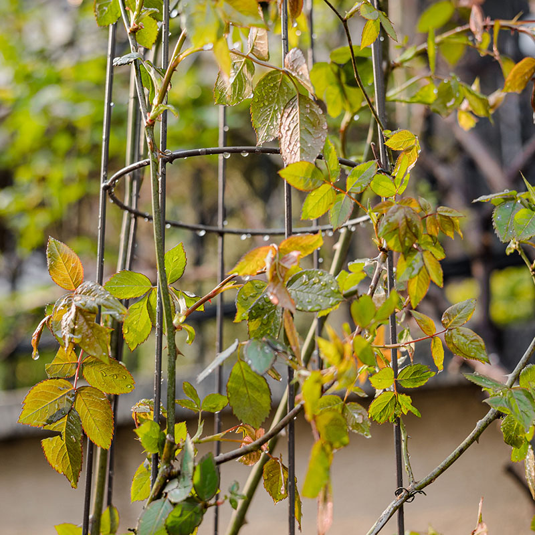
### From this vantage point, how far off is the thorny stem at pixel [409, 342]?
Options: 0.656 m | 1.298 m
0.656 m

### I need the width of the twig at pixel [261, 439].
0.005 m

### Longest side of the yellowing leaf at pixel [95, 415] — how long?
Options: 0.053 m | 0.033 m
0.053 m

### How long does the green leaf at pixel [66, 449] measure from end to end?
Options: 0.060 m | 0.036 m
0.060 m

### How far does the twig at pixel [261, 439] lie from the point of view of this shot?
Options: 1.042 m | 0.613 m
0.613 m

